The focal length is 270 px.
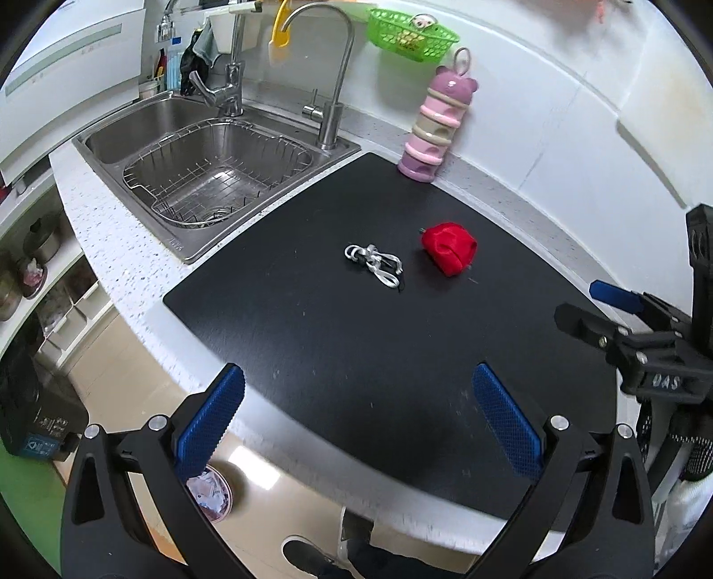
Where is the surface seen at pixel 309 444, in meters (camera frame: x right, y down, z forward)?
(-0.037, 0.128, 0.196)

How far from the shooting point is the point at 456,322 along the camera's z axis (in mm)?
304

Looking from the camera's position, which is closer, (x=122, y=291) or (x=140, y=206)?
(x=122, y=291)

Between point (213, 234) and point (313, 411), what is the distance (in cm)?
22.4

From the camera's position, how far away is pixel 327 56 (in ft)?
1.414

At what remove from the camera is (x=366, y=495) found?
18.0 centimetres

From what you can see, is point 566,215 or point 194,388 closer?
point 194,388

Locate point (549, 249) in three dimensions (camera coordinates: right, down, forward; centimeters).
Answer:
(40.5, -8.3, 46.7)

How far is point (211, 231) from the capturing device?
29.1 cm

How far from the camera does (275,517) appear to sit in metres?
0.681

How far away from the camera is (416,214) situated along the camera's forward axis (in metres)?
0.407

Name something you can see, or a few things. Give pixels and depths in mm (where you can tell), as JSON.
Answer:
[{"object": "black mat", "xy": [356, 356], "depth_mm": 251}, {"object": "crumpled red wad", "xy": [449, 247], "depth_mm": 315}, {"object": "tangled silver-white ribbon", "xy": [374, 263], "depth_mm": 318}, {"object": "steel sink", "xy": [209, 169], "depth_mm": 534}, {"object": "pink stacked container", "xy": [434, 129], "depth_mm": 388}, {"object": "green basket", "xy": [410, 33]}]

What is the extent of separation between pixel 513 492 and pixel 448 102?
0.532 metres

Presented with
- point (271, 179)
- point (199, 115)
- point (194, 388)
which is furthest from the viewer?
point (199, 115)

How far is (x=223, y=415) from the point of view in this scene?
0.288 feet

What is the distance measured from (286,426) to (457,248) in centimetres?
26.7

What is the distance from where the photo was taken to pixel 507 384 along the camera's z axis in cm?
8.8

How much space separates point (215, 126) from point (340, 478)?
669 mm
